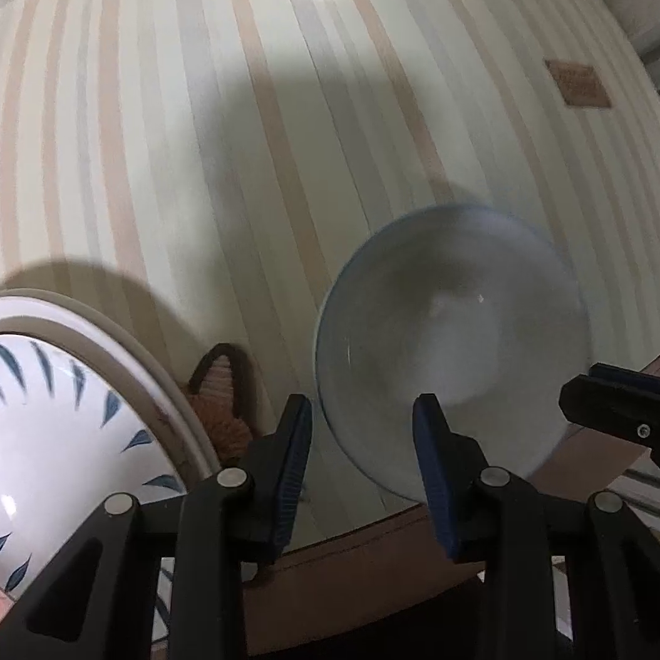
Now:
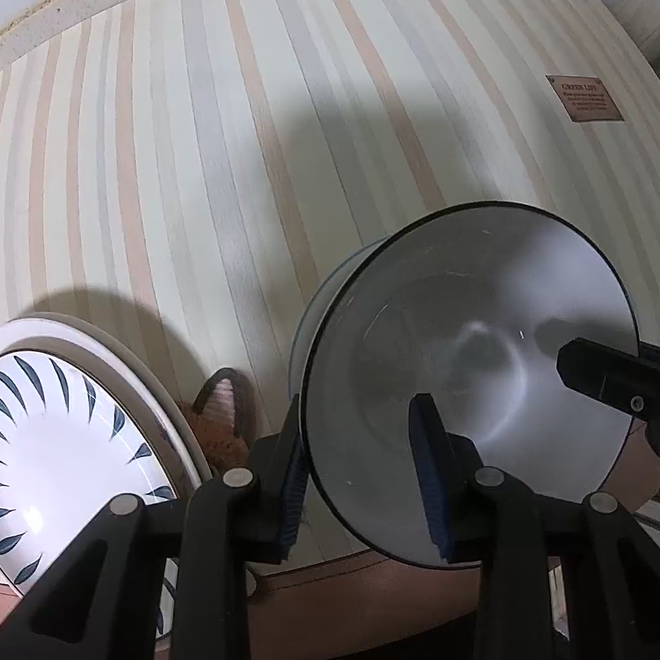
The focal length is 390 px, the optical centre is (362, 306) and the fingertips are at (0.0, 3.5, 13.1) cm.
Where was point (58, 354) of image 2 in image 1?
[39, 335]
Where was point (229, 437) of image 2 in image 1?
[228, 417]
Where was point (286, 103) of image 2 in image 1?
[285, 62]
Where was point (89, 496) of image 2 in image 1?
[81, 488]
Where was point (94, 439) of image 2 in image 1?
[83, 427]
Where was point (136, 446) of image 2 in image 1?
[132, 433]
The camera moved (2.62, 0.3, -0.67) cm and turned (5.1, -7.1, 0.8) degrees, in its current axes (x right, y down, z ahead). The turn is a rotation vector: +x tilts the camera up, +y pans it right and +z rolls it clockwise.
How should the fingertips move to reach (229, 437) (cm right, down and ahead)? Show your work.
In image 1: (228, 417)
Lens distortion: significant, but it mostly cancels in the depth
With the camera's turn undone = (228, 417) rotated by (-5.1, 7.1, -0.8) degrees = (279, 453)
Disparity in x = 279 - 229 = 50 px
Pixels from centre = 279 - 362 = -83 px
Depth = (focal length · move right - pixels from centre · move ahead) / disparity = (390 · 2.62 - (-83) · (-0.67)) / 50 = (1021.8 - 55.61) / 50 = 966.19 / 50 = 19.3 cm
Right of the camera ≈ -7.2 cm
Down from the camera ≈ 7.1 cm
From the fingertips = (right, down, depth) - fingertips = (-7.2, 7.1, 19.3) - (0.0, 3.5, 13.1) = (-7.2, 3.6, 6.2) cm
Would the fingertips close on that exact spot? no
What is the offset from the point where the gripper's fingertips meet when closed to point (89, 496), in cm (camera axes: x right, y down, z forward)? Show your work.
In image 1: (81, 488)
Lens distortion: too large to triangulate
Depth ≈ 16.1 cm
Right of the camera ≈ -15.5 cm
Down from the camera ≈ 10.9 cm
From the fingertips = (right, down, depth) - fingertips = (-15.5, 10.9, 16.1) - (0.0, 3.5, 13.1) = (-15.5, 7.4, 3.0) cm
Would the fingertips close on that exact spot? no
